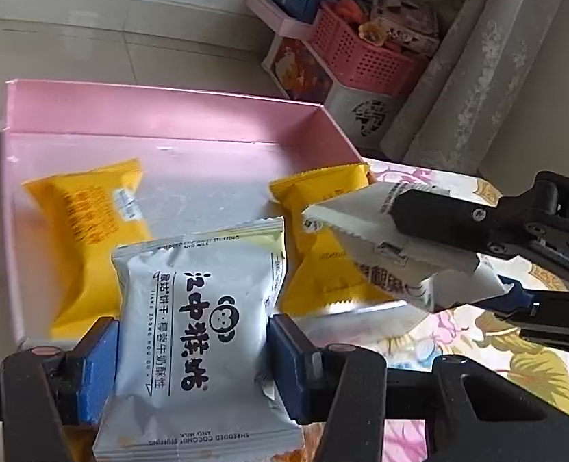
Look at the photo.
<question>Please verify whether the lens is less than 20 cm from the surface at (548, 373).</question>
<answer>no</answer>
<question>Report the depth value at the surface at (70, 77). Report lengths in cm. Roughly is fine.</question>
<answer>That's 89 cm.</answer>
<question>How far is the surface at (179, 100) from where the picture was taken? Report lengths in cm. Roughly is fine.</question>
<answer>The camera is 35 cm from the surface at (179, 100).</answer>
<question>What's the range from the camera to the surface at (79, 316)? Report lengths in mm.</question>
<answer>I'd estimate 204 mm.</answer>
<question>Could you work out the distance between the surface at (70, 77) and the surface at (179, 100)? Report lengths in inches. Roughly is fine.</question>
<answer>Best guess: 27 in.</answer>
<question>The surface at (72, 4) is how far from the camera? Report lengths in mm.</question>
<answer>I'd estimate 988 mm.</answer>
